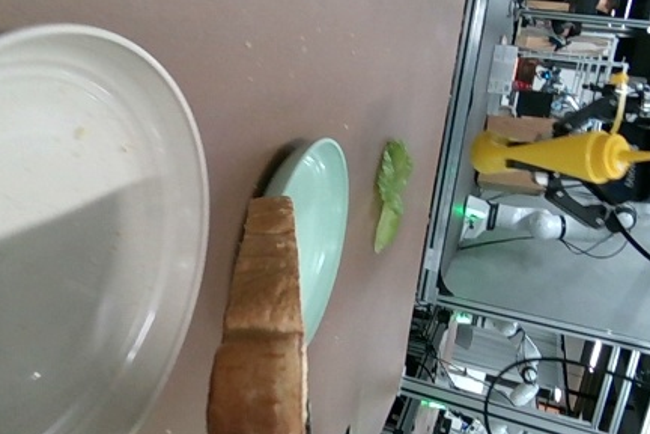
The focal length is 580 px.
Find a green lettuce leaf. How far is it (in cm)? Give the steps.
Position in the image: (391, 190)
Endpoints: (378, 252), (400, 141)
Size in pixels = sqrt((400 - 378)^2 + (252 - 141)^2) = 113 px
Real size: about 17.3 cm
Distance = focal length * real size / size in pixels = 580 * 17.3 / 113 = 88.8 cm
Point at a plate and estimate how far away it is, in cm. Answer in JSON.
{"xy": [0, 278], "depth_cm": 21.5}
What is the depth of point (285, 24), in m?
0.422
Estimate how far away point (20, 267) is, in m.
0.222
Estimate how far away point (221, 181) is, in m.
0.379
